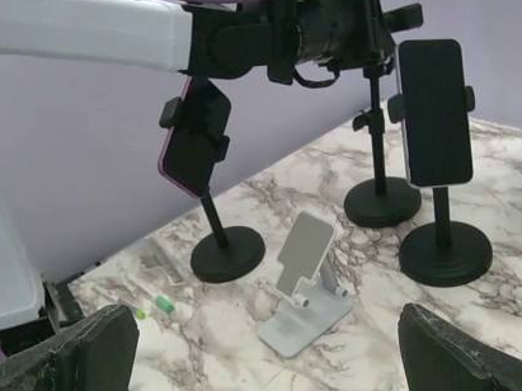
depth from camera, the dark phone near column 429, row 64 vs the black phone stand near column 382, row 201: closer
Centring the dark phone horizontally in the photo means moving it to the left.
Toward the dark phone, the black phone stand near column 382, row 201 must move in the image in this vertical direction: up.
